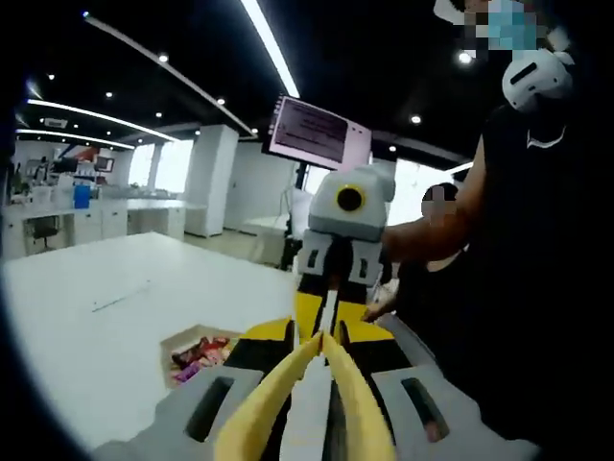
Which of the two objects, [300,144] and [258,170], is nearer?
[300,144]

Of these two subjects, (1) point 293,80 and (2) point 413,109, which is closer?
(1) point 293,80

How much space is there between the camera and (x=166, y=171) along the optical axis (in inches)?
173.40

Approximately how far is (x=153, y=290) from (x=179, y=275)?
159mm

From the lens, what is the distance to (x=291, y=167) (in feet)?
15.449

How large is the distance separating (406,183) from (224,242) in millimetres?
4402

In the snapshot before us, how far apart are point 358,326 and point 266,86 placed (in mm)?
3501

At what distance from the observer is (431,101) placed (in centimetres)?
211.3

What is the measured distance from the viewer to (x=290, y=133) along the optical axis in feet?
2.930

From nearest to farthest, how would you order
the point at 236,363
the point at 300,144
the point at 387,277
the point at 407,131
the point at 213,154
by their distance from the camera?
the point at 236,363 → the point at 387,277 → the point at 300,144 → the point at 407,131 → the point at 213,154

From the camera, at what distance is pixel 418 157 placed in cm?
424.6

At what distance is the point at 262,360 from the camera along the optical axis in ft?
0.217

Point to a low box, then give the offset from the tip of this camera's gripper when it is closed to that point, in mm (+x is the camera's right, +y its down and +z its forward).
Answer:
[165, 351], offset (-279, 171, 128)

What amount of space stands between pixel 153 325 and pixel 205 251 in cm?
66.6

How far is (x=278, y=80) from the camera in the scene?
93.24 inches

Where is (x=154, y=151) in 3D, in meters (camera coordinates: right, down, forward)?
(-4.936, -2.508, 4.400)

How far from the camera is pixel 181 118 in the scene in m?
3.387

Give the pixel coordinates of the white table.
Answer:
[87,327]

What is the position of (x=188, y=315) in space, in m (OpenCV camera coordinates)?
(-0.325, 0.211, 0.415)
